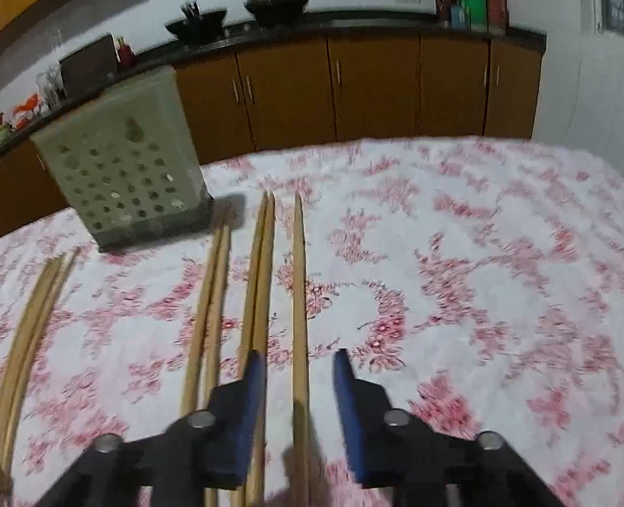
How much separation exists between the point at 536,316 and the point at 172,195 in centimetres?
30.0

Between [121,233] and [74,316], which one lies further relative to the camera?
[121,233]

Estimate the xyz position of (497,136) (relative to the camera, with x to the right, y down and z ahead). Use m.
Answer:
(1.014, -0.662, 1.434)

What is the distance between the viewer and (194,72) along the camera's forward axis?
1122 millimetres

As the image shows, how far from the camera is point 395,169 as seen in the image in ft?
1.093

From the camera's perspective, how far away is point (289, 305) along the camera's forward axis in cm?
20.4

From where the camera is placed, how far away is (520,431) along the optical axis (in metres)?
0.120

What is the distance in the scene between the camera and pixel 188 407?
0.150m

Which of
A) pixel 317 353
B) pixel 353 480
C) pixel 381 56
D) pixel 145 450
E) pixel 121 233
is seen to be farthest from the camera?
pixel 381 56

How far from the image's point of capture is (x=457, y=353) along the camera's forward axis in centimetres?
16.3

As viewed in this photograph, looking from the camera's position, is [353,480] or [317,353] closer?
[353,480]

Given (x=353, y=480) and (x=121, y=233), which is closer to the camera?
(x=353, y=480)

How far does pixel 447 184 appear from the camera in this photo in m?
0.305

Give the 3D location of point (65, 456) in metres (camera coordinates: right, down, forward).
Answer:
(-0.156, 0.125, 0.122)

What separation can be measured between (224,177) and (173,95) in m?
0.137

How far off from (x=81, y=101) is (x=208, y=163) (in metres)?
0.746

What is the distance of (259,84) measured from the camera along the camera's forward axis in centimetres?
120.7

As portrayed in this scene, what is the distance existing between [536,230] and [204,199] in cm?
31.4

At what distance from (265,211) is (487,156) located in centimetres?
29.3

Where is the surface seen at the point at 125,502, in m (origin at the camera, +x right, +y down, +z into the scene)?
(-0.044, 0.058, 0.047)

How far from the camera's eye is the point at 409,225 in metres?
0.256

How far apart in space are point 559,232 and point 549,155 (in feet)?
0.762

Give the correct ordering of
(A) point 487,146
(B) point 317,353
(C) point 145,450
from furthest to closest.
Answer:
(A) point 487,146
(B) point 317,353
(C) point 145,450
